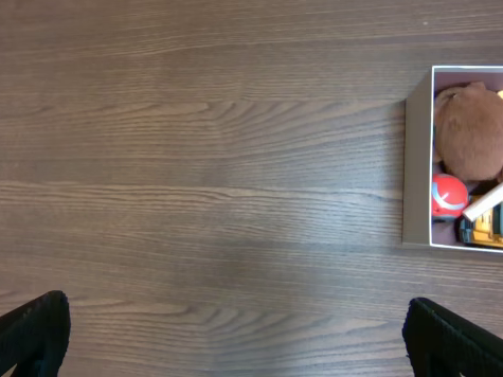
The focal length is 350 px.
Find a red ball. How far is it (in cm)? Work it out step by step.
Pixel: (448, 191)
Opposite edges: (450, 176), (450, 219)
Apparent span = 219 - 176 = 43 px
Physical span ~ 4.8 cm
Depth = focal length * physical span / apparent span = 350 * 4.8 / 43 = 39.1 cm
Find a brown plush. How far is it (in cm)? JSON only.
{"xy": [482, 131], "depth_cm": 35.6}
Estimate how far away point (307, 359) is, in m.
0.428
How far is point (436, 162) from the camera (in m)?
0.406
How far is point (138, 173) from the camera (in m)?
0.497
